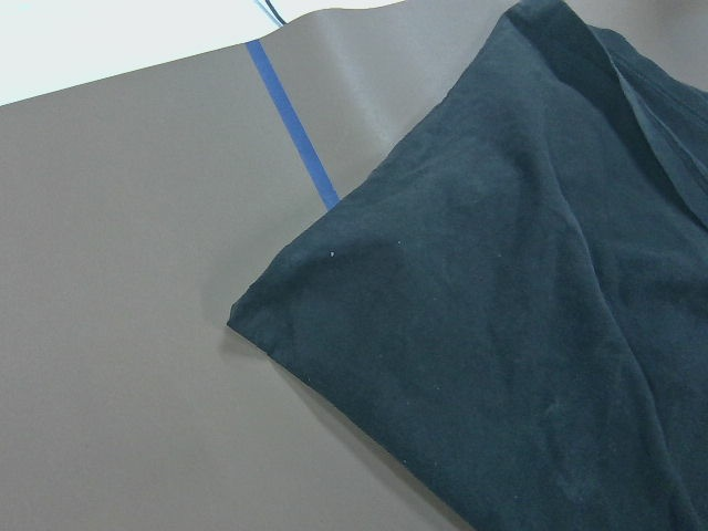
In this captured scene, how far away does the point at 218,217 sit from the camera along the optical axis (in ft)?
1.01

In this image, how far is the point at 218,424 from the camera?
0.27 m

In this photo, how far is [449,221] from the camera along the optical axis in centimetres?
31.2

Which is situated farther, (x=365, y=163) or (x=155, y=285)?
(x=365, y=163)

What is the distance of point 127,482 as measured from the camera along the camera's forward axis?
0.827ft

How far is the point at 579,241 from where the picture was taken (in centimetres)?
32.2

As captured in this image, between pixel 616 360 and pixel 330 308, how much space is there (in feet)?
0.56

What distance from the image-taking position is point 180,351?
10.93 inches

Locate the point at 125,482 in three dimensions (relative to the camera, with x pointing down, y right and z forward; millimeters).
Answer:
(105, -112, 252)

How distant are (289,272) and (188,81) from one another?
15.6 cm

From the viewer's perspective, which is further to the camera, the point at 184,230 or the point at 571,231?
the point at 571,231

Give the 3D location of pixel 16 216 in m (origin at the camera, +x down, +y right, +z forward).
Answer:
(-0.030, -0.192, 0.292)

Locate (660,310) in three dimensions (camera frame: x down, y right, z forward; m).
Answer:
(0.026, 0.188, 0.315)

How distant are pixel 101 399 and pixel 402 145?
228 millimetres

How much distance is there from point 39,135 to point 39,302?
10.7cm

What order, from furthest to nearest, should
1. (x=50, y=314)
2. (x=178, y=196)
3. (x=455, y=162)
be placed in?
(x=455, y=162), (x=178, y=196), (x=50, y=314)

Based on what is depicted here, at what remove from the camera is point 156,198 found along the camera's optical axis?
307mm

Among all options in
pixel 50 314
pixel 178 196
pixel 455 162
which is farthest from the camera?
pixel 455 162

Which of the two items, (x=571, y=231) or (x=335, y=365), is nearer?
(x=335, y=365)

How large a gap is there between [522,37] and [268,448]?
336 mm

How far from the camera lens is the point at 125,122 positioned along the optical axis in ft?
1.06

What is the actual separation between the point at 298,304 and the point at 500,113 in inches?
7.64

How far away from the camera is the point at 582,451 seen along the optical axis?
0.28 m
